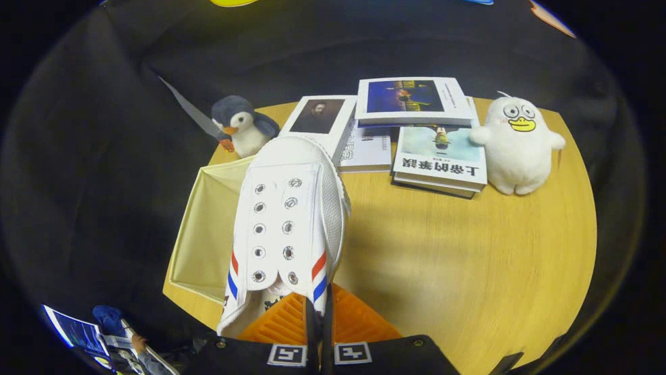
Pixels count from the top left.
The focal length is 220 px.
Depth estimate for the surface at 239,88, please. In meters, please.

0.737 m.

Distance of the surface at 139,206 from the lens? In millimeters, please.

681 mm.

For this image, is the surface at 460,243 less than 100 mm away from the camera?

No.

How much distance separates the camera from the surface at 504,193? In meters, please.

0.347 m.

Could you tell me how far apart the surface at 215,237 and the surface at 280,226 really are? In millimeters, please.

373 mm.

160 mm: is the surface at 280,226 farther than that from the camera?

No.

